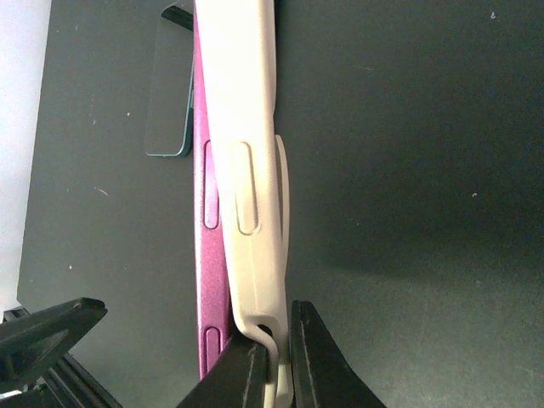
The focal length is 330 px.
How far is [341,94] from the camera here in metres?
0.200

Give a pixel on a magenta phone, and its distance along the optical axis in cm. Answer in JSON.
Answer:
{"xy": [206, 281], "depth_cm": 7.5}

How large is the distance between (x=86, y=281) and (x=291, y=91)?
36.0 cm

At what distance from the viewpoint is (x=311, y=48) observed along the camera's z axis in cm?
21.7

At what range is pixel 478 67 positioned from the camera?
0.153 metres

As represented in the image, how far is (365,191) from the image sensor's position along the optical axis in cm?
18.5

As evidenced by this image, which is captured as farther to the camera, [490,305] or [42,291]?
[42,291]

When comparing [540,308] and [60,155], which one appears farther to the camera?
[60,155]

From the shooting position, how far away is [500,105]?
0.480 ft

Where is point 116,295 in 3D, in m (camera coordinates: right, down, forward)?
(-0.167, 0.100, 0.364)

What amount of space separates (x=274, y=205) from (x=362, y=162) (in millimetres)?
136

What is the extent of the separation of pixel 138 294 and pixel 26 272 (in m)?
0.402

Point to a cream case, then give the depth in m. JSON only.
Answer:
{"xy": [247, 127], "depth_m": 0.060}

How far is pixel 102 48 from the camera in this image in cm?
44.5

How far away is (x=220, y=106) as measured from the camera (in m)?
0.060

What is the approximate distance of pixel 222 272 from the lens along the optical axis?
7.4cm

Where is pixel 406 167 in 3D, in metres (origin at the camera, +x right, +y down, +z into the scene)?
(0.071, -0.020, 0.171)

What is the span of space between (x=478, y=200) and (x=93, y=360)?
429 millimetres

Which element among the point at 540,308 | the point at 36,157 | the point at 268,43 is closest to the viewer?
the point at 268,43
